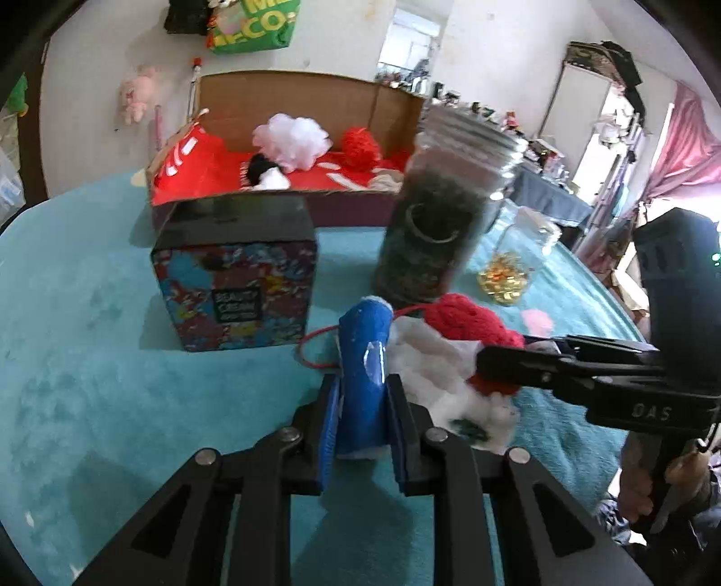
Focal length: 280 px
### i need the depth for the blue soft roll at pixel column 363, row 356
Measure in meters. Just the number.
0.120

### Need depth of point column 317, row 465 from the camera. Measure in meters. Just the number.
0.070

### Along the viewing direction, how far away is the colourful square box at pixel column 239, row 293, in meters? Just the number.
0.109

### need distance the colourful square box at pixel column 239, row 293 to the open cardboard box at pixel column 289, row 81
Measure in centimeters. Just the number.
38.6

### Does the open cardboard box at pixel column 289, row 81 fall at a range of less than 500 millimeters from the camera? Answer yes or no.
Yes

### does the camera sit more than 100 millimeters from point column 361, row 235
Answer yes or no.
Yes

